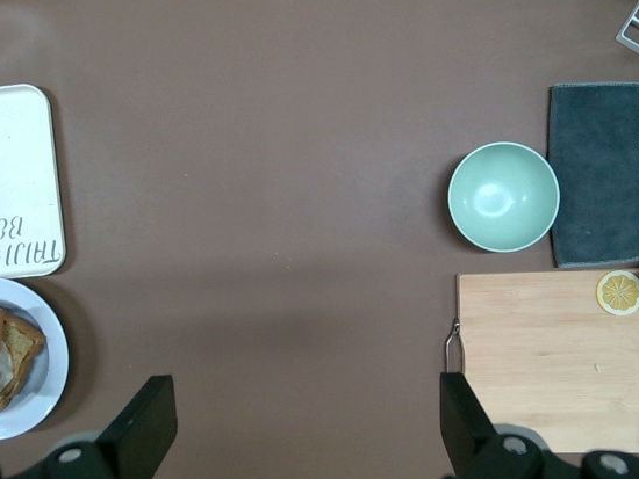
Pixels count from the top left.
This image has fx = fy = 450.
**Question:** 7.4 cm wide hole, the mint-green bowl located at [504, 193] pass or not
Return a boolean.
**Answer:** False

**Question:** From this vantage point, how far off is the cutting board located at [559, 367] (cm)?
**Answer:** It's roughly 57.6 cm from the lens.

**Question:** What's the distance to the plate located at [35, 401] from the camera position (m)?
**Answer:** About 0.602 m from the camera.

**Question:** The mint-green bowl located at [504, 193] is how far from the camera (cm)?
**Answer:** Around 57.9 cm.

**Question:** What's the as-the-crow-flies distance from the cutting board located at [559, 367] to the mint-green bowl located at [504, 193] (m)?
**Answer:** Straight line: 0.236 m.

